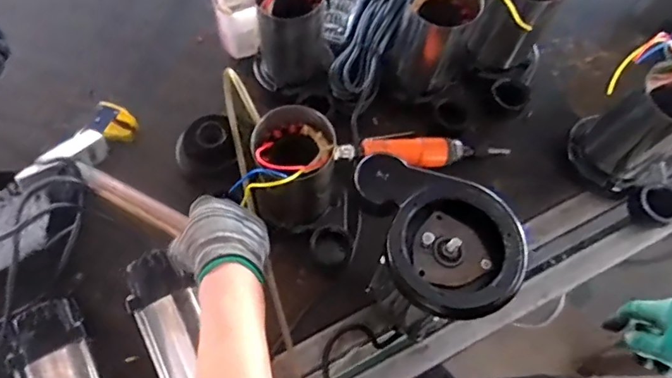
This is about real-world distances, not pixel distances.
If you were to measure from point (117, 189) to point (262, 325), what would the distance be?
0.27 metres

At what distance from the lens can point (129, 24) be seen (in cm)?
77.5

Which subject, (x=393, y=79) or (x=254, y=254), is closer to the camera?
(x=254, y=254)

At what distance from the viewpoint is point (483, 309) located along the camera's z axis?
41.4cm

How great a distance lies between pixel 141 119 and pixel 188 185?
0.14m

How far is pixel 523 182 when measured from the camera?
0.71 meters

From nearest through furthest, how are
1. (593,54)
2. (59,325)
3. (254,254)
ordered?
(254,254) < (59,325) < (593,54)

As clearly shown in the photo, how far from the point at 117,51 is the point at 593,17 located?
31.35 inches

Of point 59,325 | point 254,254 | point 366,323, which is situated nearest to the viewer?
point 254,254

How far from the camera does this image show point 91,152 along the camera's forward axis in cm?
59.8

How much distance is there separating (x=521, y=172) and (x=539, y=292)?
0.546 ft

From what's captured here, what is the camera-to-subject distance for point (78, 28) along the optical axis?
0.77 metres

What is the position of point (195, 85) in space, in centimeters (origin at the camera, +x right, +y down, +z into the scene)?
(-21.9, -16.0, 74.1)

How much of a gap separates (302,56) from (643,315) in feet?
1.71

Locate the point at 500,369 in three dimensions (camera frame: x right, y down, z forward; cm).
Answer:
(41.1, 45.7, 128.7)

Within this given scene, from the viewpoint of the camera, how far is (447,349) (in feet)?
2.07

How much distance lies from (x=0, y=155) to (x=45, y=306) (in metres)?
0.28

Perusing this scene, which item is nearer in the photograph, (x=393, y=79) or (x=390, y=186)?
(x=390, y=186)

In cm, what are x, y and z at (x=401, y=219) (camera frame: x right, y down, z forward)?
(5.6, 2.7, 44.0)

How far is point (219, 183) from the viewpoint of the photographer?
2.173 ft

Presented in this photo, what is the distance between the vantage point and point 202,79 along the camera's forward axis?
74.4 centimetres

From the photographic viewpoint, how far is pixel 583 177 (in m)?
0.72

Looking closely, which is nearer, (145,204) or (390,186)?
(390,186)
